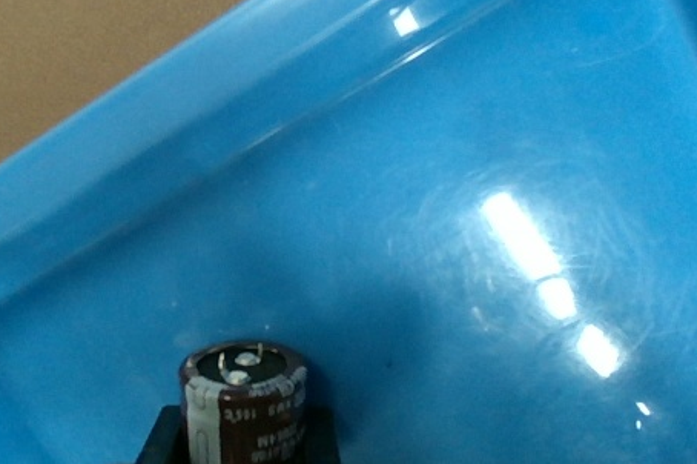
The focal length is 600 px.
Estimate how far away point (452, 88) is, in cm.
13.5
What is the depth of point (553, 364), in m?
0.148
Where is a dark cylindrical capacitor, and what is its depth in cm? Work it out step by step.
Location: (241, 387)
Opposite edges: (191, 454), (301, 454)
Apparent size = 301 - 191 = 110 px
Actual size: about 2.5 cm
Distance from the camera = focal length * actual size / apparent size = 600 * 2.5 / 110 = 13.6 cm
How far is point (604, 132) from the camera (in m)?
0.135
